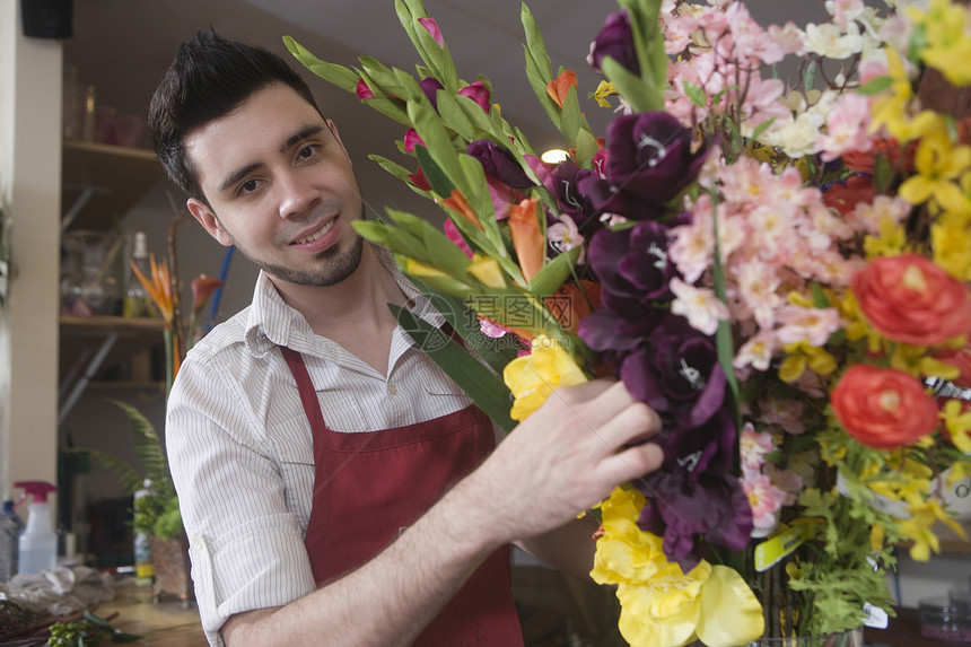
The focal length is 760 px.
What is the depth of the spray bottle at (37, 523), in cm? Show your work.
Edge pixels: (34, 480), (38, 573)
Physical span ≈ 19.3 cm
Span in the image = √((38 − 34)² + (573 − 480)²) = 93 px
Distance = focal length × physical span / span in the image = 760 × 19.3 / 93 = 157.7 cm
